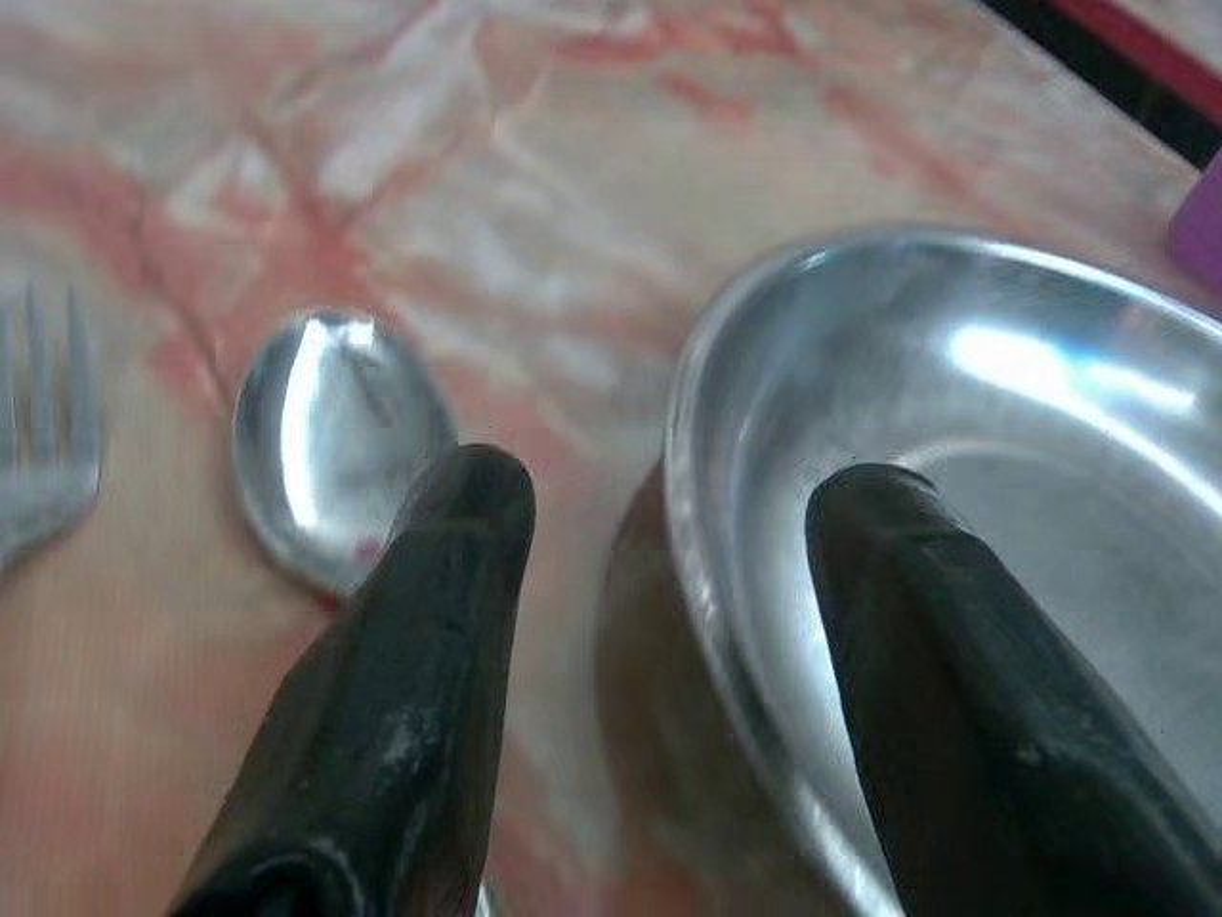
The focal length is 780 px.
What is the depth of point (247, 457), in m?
0.135
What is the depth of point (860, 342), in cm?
17.8
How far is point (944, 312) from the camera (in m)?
0.190
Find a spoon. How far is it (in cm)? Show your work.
Position in the image: (340, 419)
Edge pixels: (261, 544), (397, 336)
Size in pixels = √((397 − 261)² + (544 − 336)²) = 249 px
True size ≈ 4.6 cm
Depth = focal length × true size ÷ size in pixels = 780 × 4.6 ÷ 249 = 14.4 cm
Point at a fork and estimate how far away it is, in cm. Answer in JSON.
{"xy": [52, 449], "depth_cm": 13.7}
